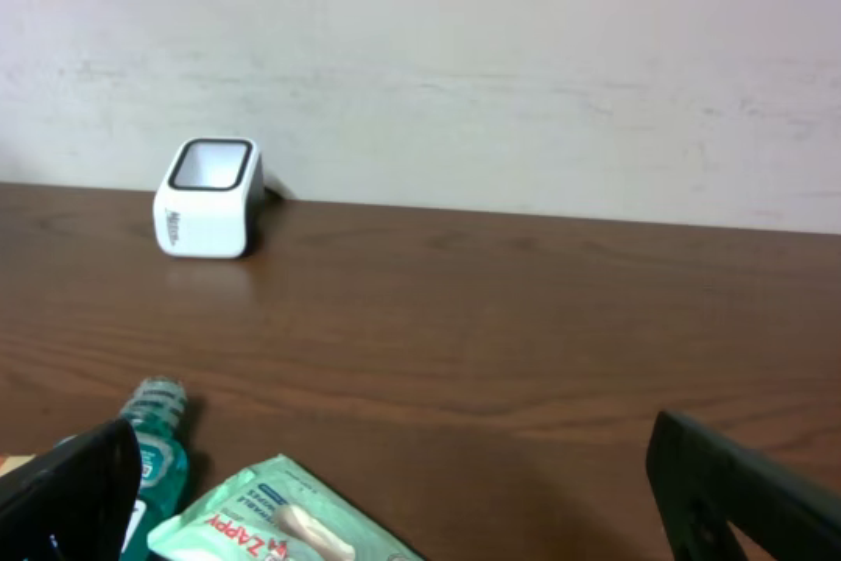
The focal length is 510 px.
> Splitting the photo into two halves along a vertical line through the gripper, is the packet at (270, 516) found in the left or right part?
Left.
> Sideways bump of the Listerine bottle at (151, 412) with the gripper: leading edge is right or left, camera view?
Left.
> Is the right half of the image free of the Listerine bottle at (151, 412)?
Yes.
